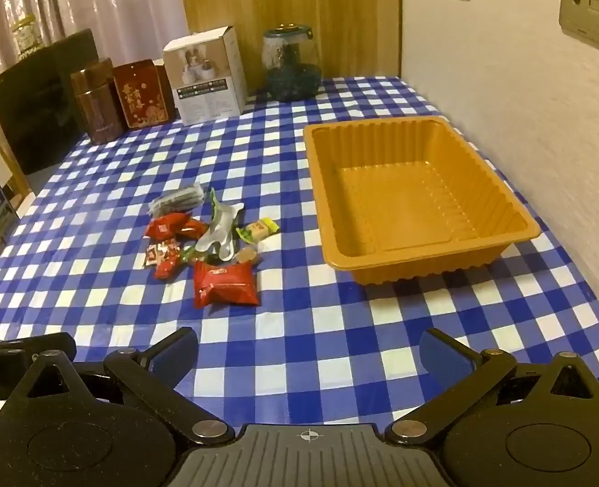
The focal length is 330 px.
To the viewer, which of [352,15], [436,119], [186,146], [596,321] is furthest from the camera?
[352,15]

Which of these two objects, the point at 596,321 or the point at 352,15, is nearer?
the point at 596,321

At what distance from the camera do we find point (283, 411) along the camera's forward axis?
0.254 meters

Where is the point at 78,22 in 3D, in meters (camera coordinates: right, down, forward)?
(-1.108, -1.104, 1.160)

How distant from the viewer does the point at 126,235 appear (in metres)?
0.447

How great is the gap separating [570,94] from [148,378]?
451 mm

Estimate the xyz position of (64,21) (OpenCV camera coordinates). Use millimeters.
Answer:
(-1168, -1102, 1106)

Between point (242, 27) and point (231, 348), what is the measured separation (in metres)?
0.712

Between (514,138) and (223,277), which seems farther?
(514,138)

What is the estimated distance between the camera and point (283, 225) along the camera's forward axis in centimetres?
42.1

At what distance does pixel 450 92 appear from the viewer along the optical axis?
57.0cm

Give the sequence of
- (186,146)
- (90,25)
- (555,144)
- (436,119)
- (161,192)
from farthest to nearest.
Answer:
(90,25) > (186,146) > (161,192) > (436,119) > (555,144)

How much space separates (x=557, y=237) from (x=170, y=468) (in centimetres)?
46.9

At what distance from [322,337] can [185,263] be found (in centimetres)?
19.1

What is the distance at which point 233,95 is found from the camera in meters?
0.658

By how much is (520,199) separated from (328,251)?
1.047 feet

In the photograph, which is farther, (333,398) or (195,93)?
(195,93)

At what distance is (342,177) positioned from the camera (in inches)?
18.88

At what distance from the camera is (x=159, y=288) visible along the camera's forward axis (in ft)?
1.216

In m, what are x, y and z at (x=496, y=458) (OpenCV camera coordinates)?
(0.032, 0.035, 0.040)

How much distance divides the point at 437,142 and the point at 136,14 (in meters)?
1.572

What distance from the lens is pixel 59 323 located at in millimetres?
338

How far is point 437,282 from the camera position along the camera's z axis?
328 millimetres
